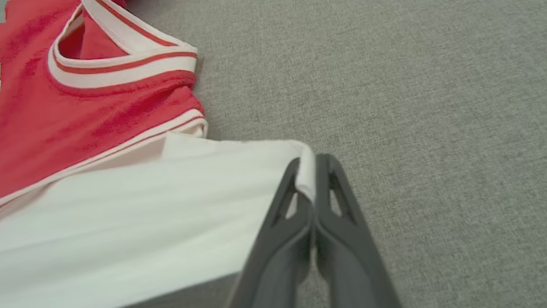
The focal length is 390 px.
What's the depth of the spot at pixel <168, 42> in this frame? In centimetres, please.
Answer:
About 24 cm
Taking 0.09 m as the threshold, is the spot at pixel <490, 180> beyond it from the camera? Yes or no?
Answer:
Yes
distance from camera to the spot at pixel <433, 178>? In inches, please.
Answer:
About 6 in
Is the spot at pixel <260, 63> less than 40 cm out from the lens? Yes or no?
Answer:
Yes
